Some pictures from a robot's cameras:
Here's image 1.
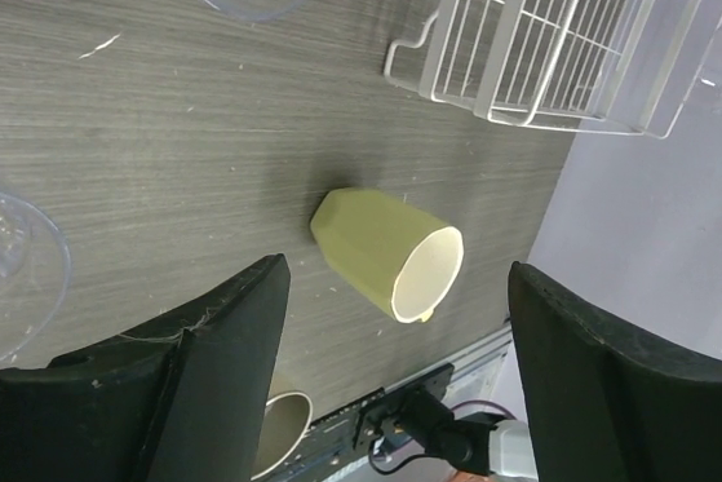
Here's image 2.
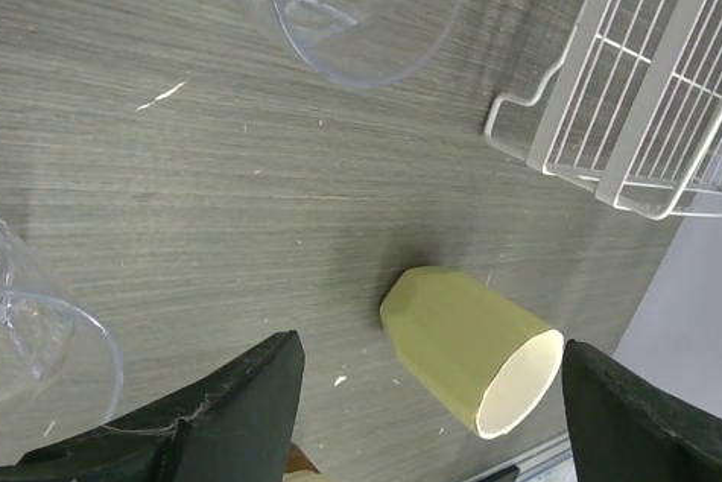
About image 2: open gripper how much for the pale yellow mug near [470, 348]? Just about 7.6 cm.
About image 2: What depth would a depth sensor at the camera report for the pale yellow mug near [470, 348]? The camera is 35.9 cm from the pale yellow mug near [470, 348].
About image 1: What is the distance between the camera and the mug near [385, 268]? Its depth is about 36.2 cm.
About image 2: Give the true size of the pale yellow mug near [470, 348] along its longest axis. My estimate is 12.9 cm.
